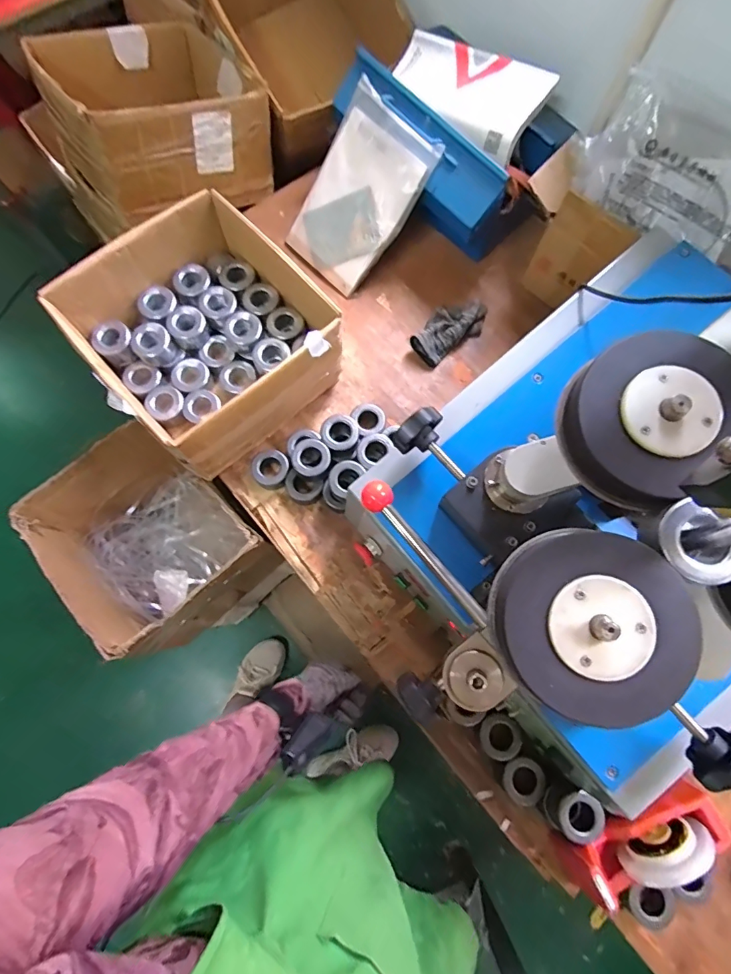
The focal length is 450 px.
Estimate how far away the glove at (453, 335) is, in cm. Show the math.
Opposite edges: (415, 354), (483, 304)
Real span ≈ 15.7 cm
Span in pixels = √((483 − 415)² + (354 − 304)²) = 84 px
Distance from the camera = focal length × real span ÷ span in pixels = 450 × 15.7 ÷ 84 = 84.1 cm
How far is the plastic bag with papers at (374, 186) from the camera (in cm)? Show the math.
Opposite edges: (398, 115), (315, 269)
Real span ≈ 31.8 cm
Span in pixels = √((398 − 315)² + (269 − 115)²) = 175 px
Distance from the camera = focal length × real span ÷ span in pixels = 450 × 31.8 ÷ 175 = 81.8 cm
